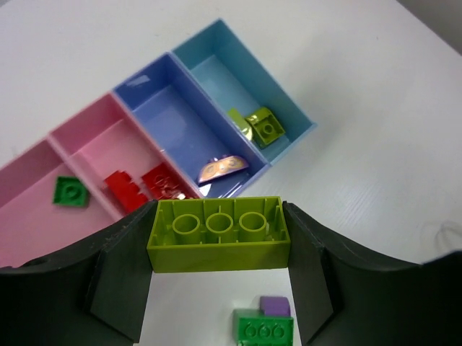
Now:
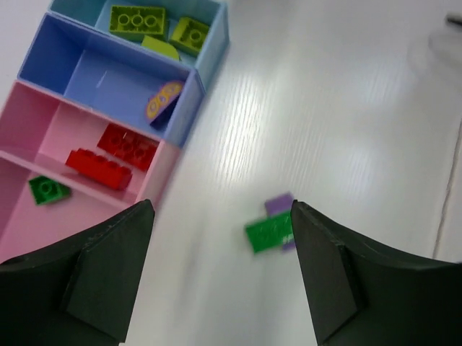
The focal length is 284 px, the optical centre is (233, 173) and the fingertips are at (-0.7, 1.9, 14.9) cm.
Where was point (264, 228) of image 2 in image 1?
[254, 324]
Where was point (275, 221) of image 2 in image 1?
[265, 321]
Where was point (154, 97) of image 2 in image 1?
[214, 162]
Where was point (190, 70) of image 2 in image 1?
[266, 163]
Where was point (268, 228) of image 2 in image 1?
[258, 325]
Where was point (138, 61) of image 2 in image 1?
[211, 119]
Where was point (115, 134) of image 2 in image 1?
[164, 174]
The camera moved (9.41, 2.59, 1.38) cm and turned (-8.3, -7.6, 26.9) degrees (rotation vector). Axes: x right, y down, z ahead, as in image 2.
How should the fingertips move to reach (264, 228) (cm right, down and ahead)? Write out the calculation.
Match in image 1: (254, 324)
Lens distortion: small
Corrected for the turn = (254, 324) rotated by (8.3, 7.6, -26.9) degrees = (344, 247)
Parallax in x = 344 - 264 = 80 px
Pixels from centre = 344 - 233 = 111 px
Depth = (focal length * move right - pixels from centre * move ahead) / parallax = (284 * 9.41 - 111 * 1.38) / 80 = (2672.44 - 153.18) / 80 = 2519.26 / 80 = 31.5 cm
Right of the camera = (x - centre x) * depth / focal length = (264 - 233) * 31.5 / 284 = 3.4 cm
Down from the camera = (y - centre y) * depth / focal length = (228 - 173) * 31.5 / 284 = 6.1 cm
Offset = (right, down, depth) - fingertips = (3.4, 6.1, 31.5) - (-0.7, 1.9, 14.9) = (4.1, 4.2, 16.6) cm
Would the fingertips close on that exact spot? no
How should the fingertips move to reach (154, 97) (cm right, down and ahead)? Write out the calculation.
Match in image 1: (214, 162)
Lens distortion: small
Corrected for the turn = (214, 162) rotated by (8.3, 7.6, -26.9) degrees = (238, 123)
Parallax in x = 238 - 154 = 84 px
Pixels from centre = 238 - 233 = 5 px
Depth = (focal length * move right - pixels from centre * move ahead) / parallax = (284 * 9.41 - 5 * 1.38) / 84 = (2672.44 - 6.9) / 84 = 2665.54 / 84 = 31.7 cm
Right of the camera = (x - centre x) * depth / focal length = (154 - 233) * 31.7 / 284 = -8.8 cm
Down from the camera = (y - centre y) * depth / focal length = (97 - 173) * 31.7 / 284 = -8.5 cm
Offset = (right, down, depth) - fingertips = (-8.8, -8.5, 31.7) - (-0.7, 1.9, 14.9) = (-8.1, -10.4, 16.8) cm
Would the fingertips close on that exact spot? no
